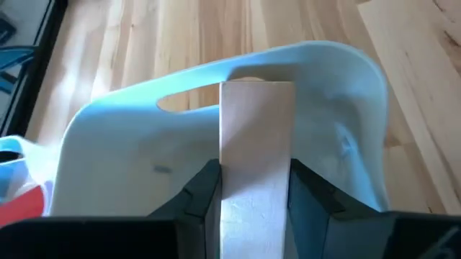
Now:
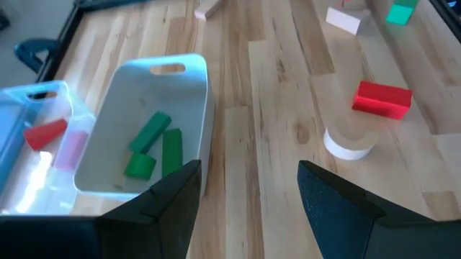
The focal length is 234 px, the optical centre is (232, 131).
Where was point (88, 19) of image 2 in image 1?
[74, 8]
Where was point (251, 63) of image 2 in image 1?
[378, 49]
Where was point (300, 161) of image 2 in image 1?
on the gripper
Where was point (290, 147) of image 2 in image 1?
out of view
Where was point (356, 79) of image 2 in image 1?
out of view
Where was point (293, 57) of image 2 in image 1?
out of view
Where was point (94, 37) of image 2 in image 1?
[86, 34]
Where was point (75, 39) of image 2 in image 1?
[59, 40]
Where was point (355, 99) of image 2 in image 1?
out of view
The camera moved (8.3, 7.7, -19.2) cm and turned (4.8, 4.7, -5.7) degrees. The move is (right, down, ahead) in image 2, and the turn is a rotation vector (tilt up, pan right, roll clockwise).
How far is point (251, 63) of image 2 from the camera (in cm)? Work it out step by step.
Match in image 1: (378, 49)
Lens distortion: small
With the camera's turn undone = (378, 49) rotated by (-4.8, -4.7, 5.7) degrees = (356, 86)
Disparity in x = 356 - 251 = 105 px
Pixels from centre = 356 - 232 = 124 px
Depth = (focal length * move right - pixels from centre * move ahead) / disparity = (234 * 8.3 - 124 * (-19.2)) / 105 = (1942.2 - (-2380.8)) / 105 = 4323 / 105 = 41.2 cm
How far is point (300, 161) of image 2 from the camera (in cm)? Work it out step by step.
Match in image 1: it moves with the camera, so can't triangulate
Depth ≈ 11.0 cm
